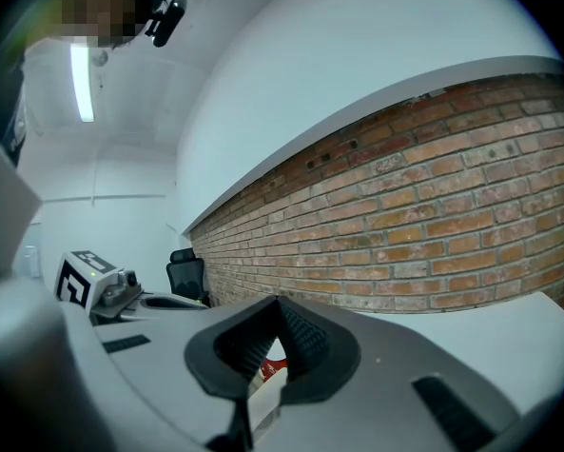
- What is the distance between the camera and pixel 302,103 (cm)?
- 42.2 centimeters.
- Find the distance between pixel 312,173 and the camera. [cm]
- 58.5 centimeters.
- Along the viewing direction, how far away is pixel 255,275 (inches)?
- 35.9 inches.
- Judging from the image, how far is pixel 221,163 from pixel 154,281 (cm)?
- 218.5 centimeters.
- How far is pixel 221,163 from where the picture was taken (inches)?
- 33.9 inches.
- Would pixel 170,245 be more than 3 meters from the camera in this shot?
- No.
